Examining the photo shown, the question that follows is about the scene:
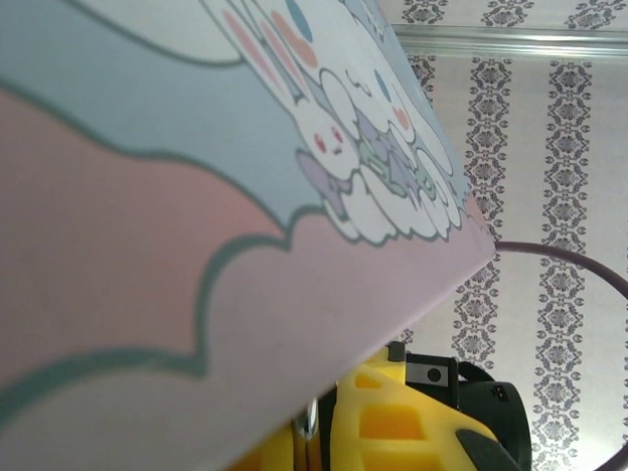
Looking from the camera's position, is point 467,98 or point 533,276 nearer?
point 533,276

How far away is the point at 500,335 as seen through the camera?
2.160 ft

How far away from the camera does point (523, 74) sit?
71.5cm

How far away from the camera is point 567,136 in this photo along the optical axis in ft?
2.269

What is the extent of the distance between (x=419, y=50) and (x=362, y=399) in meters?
0.783

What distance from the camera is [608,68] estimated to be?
0.699m

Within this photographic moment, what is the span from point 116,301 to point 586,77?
0.879 meters

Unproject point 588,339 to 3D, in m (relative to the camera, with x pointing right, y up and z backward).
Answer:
(0.448, -0.170, -0.643)

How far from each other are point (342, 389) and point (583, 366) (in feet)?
2.402

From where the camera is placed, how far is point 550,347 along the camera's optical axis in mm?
648

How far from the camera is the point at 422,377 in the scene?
18.5 cm

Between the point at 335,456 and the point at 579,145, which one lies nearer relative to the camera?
the point at 335,456

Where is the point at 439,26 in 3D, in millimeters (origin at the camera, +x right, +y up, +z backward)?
(225, 375, -711)

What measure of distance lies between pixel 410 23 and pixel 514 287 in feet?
1.641

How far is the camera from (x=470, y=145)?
708 mm

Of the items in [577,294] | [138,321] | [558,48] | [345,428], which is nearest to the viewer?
[138,321]

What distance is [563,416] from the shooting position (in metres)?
0.632

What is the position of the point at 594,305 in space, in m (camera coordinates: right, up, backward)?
(0.462, -0.115, -0.649)

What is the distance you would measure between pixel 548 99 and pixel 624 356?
0.451 metres

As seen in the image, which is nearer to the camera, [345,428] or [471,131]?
[345,428]

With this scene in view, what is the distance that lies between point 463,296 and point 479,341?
0.258 feet

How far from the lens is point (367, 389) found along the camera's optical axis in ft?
0.252

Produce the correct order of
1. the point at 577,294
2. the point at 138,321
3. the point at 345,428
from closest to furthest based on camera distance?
the point at 138,321, the point at 345,428, the point at 577,294
